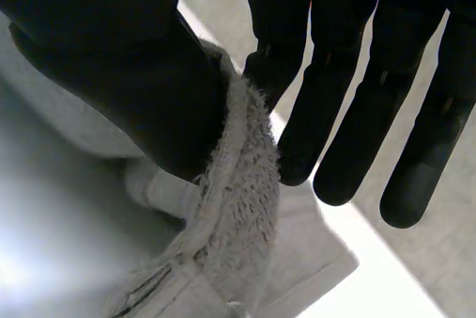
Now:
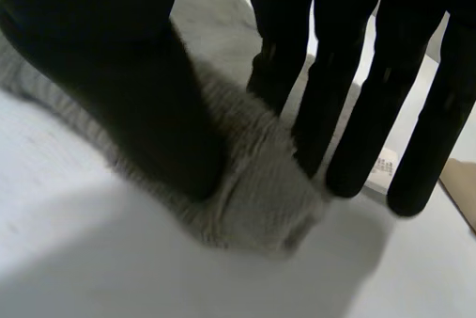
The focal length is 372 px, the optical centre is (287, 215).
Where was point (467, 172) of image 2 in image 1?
out of view
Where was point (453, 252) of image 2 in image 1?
out of view
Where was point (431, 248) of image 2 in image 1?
out of view
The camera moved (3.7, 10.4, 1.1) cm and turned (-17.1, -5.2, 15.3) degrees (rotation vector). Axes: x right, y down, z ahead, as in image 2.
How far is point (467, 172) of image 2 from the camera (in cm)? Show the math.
Match in image 1: out of view, so can't triangulate
Estimated depth: about 22.8 cm
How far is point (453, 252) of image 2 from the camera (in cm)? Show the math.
Match in image 1: out of view, so can't triangulate
Estimated depth: about 18.5 cm
